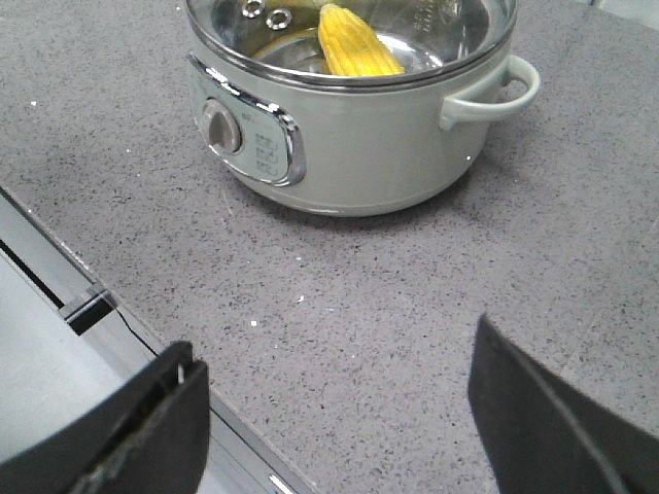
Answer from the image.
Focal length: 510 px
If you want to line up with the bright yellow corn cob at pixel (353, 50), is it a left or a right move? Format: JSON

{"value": "right"}

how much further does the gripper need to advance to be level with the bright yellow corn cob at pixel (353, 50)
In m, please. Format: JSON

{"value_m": 0.333}

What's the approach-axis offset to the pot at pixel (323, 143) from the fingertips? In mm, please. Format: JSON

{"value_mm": 233}

